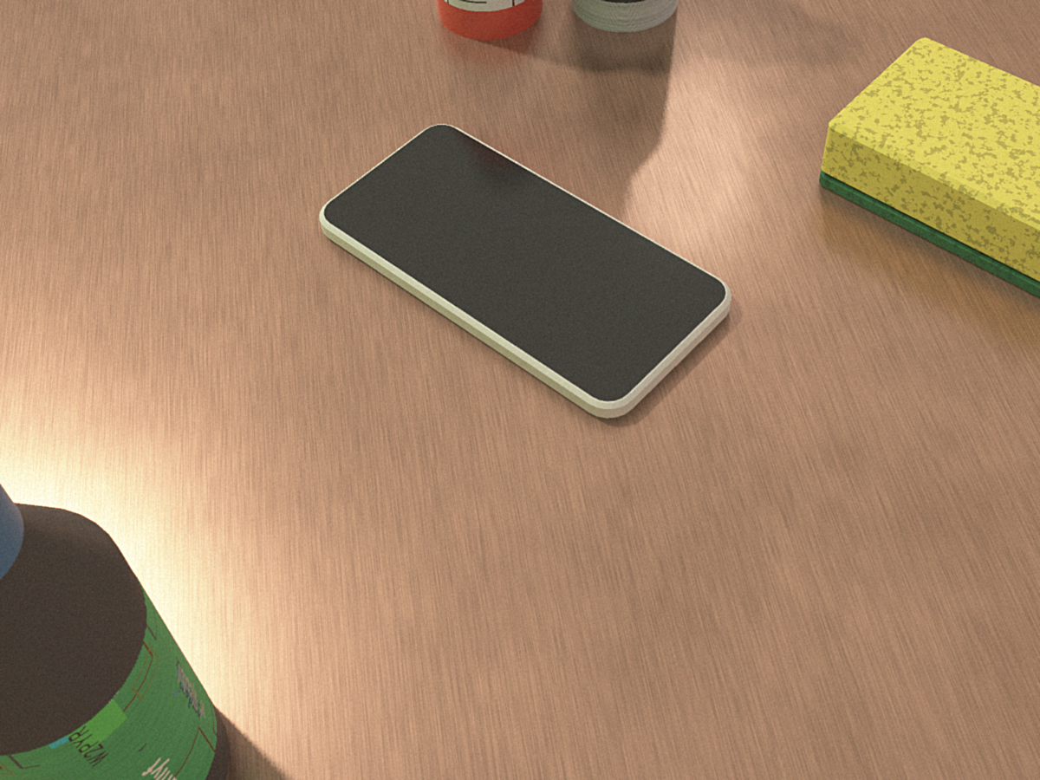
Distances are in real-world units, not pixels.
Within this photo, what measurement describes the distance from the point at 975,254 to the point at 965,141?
0.133ft

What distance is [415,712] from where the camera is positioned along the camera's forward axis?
36.6cm

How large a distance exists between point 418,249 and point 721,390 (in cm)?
12.4

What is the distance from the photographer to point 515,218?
1.559 ft

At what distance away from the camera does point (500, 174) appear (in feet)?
1.608

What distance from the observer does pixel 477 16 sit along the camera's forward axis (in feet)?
1.790

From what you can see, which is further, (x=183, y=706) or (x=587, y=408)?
(x=587, y=408)

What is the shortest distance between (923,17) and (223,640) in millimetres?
391

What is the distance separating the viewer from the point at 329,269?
0.476 meters

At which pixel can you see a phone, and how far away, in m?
[528, 268], 0.459 m

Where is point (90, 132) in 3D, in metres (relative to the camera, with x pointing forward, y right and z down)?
(0.532, -0.181, -0.109)

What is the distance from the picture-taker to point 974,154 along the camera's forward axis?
1.474ft

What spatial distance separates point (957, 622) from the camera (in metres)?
0.374

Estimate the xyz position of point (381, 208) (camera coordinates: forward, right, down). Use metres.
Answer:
(0.482, -0.053, -0.069)

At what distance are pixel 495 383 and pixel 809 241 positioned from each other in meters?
0.132

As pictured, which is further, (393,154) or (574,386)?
(393,154)

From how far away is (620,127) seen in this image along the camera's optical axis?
1.690 feet

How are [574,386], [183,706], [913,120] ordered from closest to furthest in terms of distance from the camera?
[183,706]
[574,386]
[913,120]
